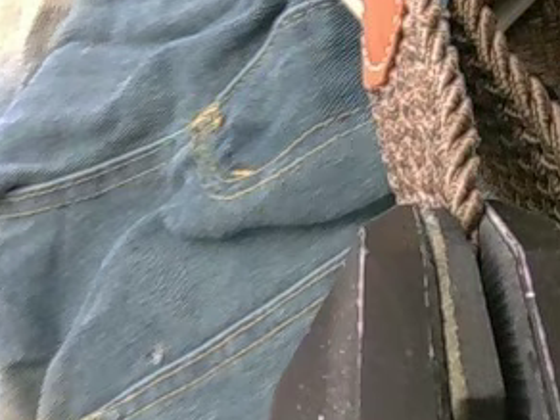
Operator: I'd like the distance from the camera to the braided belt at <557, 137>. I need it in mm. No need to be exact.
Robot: 102 mm
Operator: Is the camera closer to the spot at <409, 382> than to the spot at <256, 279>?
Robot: Yes
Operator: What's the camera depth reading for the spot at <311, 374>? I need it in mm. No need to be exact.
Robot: 66 mm
